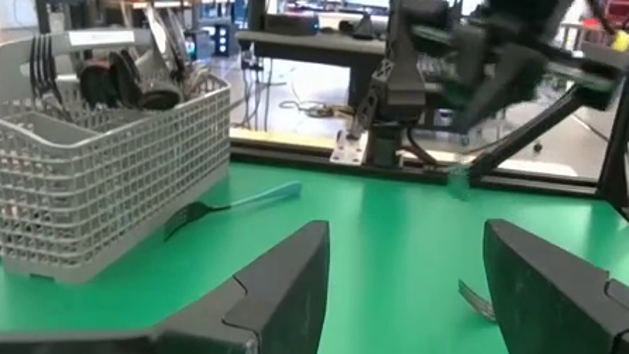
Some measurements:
**Question:** Depth of the spot at (33,48) from the viewer (inches)?
**Answer:** 17.9 in.

**Question:** So which is further, the spot at (127,78) or the spot at (103,145)?
**Answer:** The spot at (127,78).

**Question:** Give me the range from the camera to the spot at (150,148). (Unit: inches)
**Answer:** 19.5 in.

**Question:** distance camera the spot at (54,123)
(Unit: inches)
**Answer:** 17.9 in.

**Question:** Quick one: depth of the spot at (116,224) (inches)?
**Answer:** 18.5 in.

**Question:** Looking at this photo, what's the depth of the spot at (587,255) (inches)?
**Answer:** 20.1 in.

